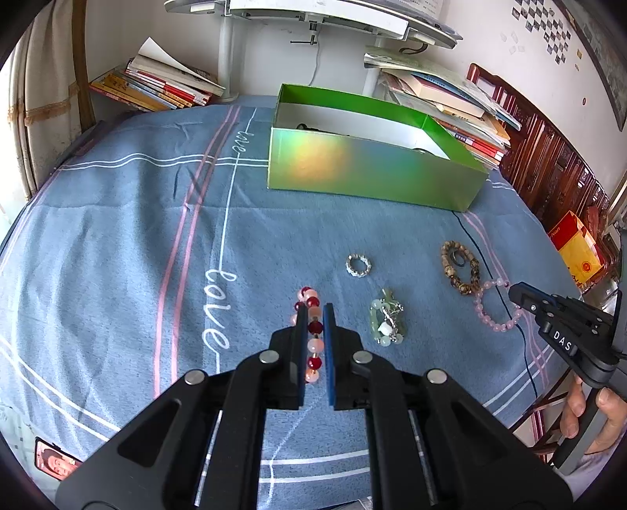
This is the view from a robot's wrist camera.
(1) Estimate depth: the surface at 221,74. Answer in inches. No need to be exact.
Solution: 16 inches
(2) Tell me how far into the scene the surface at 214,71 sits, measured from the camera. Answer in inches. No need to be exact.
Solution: 17 inches
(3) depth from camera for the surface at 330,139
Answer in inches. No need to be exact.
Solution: 8 inches
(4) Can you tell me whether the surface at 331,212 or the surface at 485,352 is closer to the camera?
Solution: the surface at 485,352
